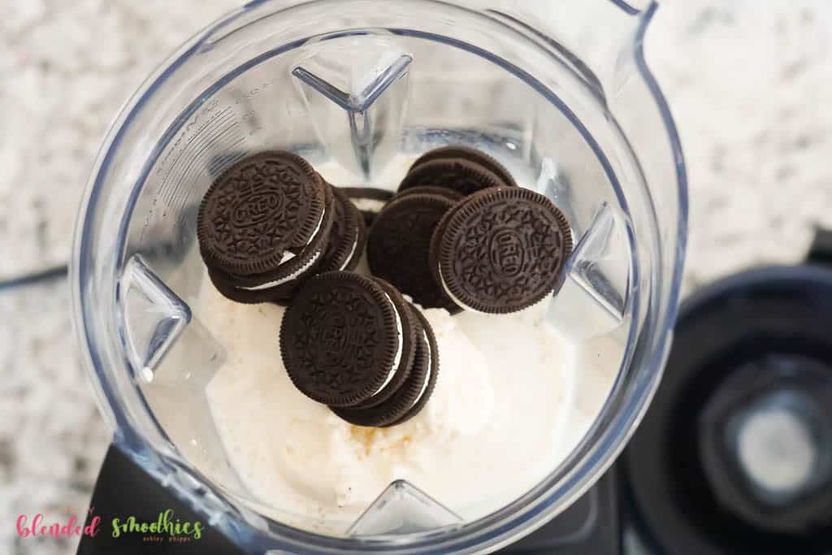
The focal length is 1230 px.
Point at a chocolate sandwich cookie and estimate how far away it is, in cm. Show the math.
Pixel: (503, 250)
Edges: (438, 274), (567, 223)
Span in the image = sqrt((567 - 438)^2 + (274 - 223)^2) = 139 px
Physical span: about 4.5 cm
Depth = focal length * physical span / span in the image = 1230 * 4.5 / 139 = 39.8 cm
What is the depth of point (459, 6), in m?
0.411
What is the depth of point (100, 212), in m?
0.382
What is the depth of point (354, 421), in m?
0.392
